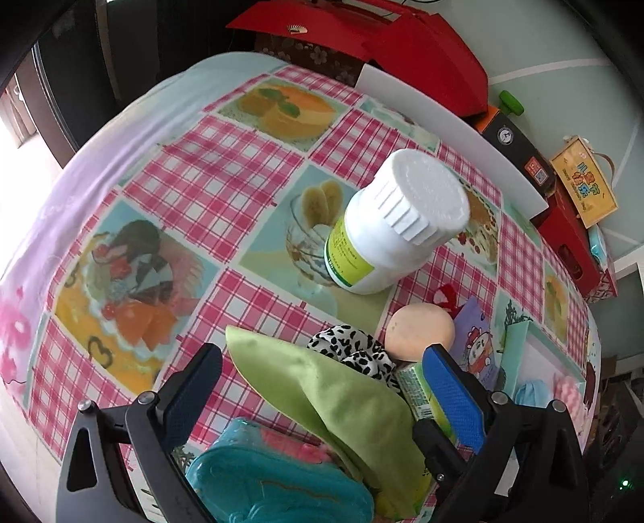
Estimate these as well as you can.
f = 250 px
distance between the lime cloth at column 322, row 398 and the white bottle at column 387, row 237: 93 millimetres.
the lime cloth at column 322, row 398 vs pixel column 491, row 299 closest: The lime cloth at column 322, row 398.
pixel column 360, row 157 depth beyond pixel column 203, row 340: 83 millimetres.
